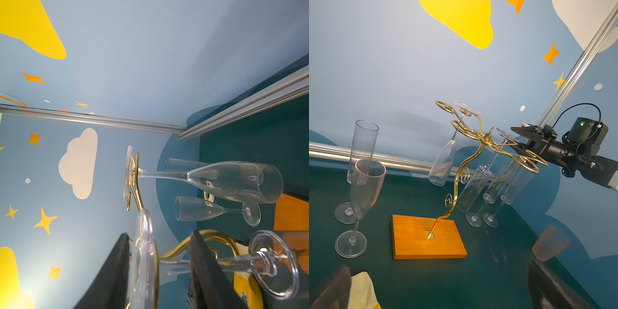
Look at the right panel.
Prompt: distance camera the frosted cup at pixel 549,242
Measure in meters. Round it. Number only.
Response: 0.61

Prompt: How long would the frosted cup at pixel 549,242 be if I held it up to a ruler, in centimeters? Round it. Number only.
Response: 13

